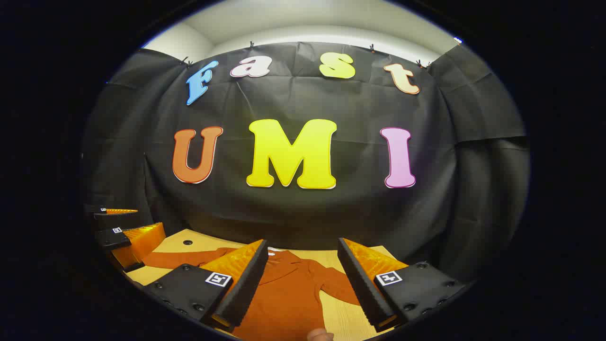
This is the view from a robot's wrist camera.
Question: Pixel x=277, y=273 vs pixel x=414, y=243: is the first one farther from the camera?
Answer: no

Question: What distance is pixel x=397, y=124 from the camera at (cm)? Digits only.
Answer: 64.4

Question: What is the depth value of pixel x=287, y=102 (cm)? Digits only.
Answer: 63.5

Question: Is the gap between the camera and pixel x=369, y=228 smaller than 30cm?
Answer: no

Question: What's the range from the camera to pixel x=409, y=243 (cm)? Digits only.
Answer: 62.2

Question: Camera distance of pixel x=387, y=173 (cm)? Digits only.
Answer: 61.5

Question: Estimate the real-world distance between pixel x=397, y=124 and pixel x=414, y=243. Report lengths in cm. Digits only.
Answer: 76.1

